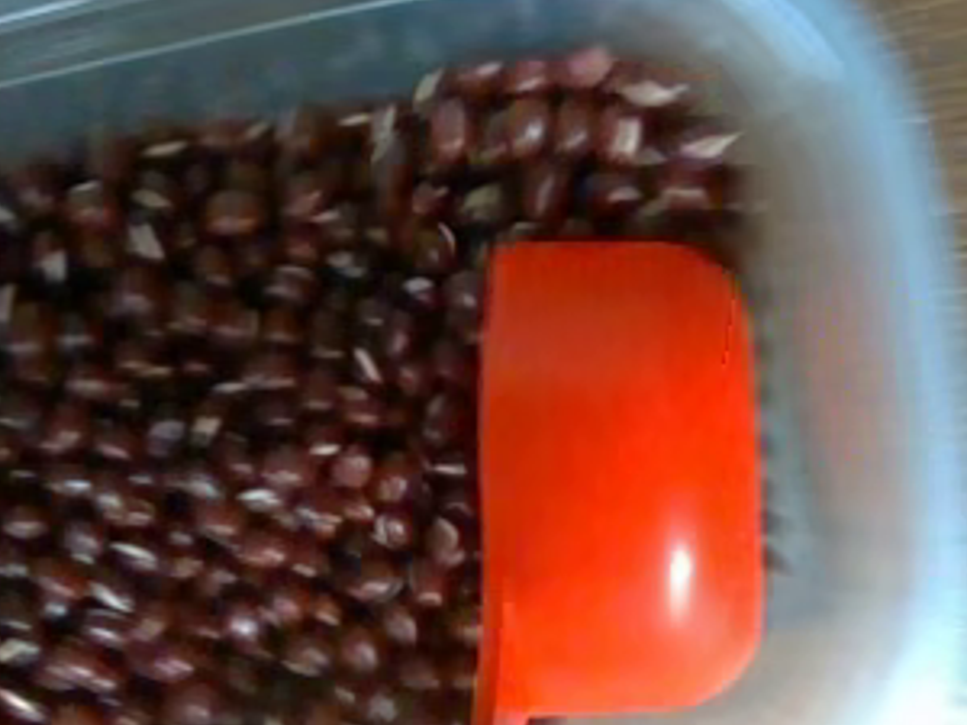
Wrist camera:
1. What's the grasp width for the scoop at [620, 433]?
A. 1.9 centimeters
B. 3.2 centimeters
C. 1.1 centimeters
B
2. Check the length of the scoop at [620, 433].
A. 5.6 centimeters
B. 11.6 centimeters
A
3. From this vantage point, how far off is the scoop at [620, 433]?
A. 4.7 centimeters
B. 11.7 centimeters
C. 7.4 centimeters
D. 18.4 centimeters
B
